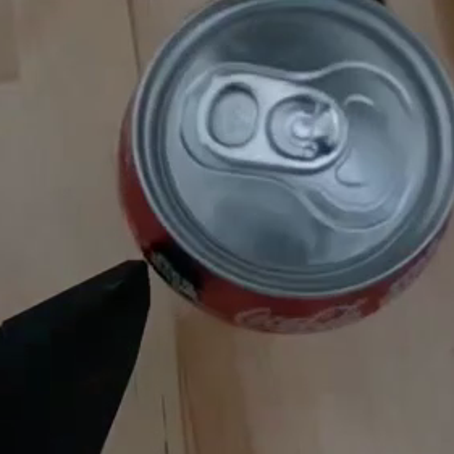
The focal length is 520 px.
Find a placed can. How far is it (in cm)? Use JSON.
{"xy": [291, 154], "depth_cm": 8.2}
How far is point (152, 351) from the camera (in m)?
0.191
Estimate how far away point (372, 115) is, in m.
0.086
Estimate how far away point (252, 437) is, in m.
0.187
